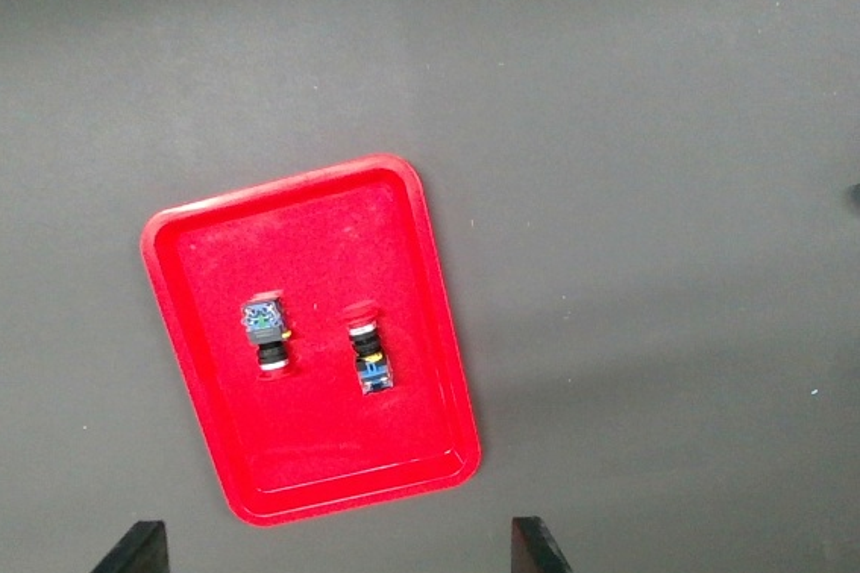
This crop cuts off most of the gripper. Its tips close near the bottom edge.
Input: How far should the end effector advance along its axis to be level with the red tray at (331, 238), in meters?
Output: 0.412 meters
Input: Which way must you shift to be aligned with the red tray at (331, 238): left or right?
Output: left
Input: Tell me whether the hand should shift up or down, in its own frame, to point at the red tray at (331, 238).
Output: up
